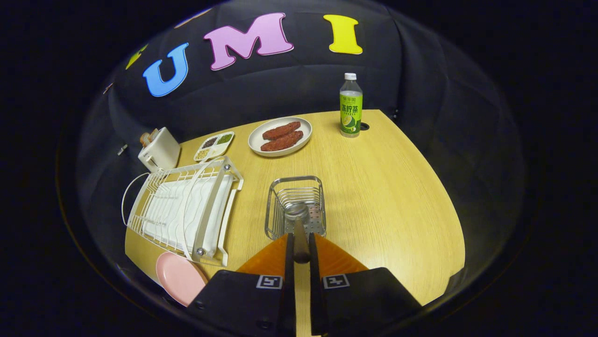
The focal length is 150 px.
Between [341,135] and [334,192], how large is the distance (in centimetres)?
22.9

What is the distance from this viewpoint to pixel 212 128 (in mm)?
634

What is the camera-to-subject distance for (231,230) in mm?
269

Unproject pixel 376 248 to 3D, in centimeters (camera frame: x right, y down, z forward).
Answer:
(12.4, 14.3, 21.0)

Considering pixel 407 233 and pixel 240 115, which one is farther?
pixel 240 115

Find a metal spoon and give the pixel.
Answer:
[299,224]

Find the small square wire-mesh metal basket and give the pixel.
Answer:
(293,201)

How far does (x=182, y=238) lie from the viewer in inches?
5.86

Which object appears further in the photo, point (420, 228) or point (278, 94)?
point (278, 94)

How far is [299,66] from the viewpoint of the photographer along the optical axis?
457mm

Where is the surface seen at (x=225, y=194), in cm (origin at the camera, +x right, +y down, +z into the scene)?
(-18.4, 5.4, 32.7)

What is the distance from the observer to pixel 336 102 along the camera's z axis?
23.94 inches

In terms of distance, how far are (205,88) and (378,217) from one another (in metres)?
0.791

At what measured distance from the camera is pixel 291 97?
573mm

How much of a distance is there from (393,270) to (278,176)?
13.11 inches

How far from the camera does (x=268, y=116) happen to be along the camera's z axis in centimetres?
63.5

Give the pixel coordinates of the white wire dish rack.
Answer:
(184, 210)

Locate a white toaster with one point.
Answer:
[160, 149]

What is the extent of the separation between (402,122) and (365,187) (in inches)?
27.51

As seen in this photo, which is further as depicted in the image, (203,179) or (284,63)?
(284,63)

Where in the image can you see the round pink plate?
(179, 278)

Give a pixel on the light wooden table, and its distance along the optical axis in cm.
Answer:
[383, 187], 29.4 cm

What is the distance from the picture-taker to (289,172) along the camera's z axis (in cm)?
36.5
